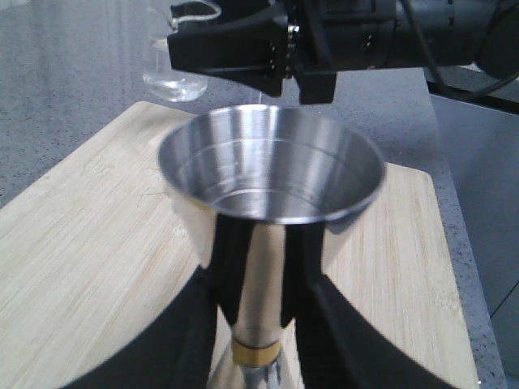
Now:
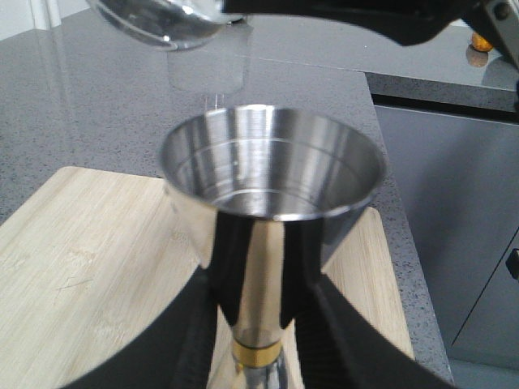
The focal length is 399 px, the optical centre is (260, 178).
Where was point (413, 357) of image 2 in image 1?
[457, 295]
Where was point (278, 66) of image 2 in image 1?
hidden
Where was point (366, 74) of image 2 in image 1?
hidden
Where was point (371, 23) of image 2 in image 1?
moved
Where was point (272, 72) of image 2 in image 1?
hidden
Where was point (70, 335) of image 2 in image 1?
[152, 230]
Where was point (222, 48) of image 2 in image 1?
hidden
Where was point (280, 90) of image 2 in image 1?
hidden
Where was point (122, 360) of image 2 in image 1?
on the gripper
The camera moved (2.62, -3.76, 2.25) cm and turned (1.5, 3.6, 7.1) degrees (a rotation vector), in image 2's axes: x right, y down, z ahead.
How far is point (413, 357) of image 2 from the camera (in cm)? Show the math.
Same point in image 1: (457, 295)
Lens distortion: small
With the camera's turn undone = (457, 295) rotated by (-1.5, -3.6, -7.1) degrees = (441, 280)
Disparity in y = 280 - 357 = -77 px
Pixels from centre = 280 - 178 = 102 px
Depth = (focal length * move down - pixels from centre * move ahead) / disparity = (399 * (-3.76) - 102 * 2.25) / (-77) = (-1500.24 - 229.5) / (-77) = -1729.74 / (-77) = 22.5 cm
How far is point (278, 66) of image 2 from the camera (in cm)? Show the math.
Same point in image 1: hidden, so can't triangulate
Estimated depth ≈ 71.5 cm
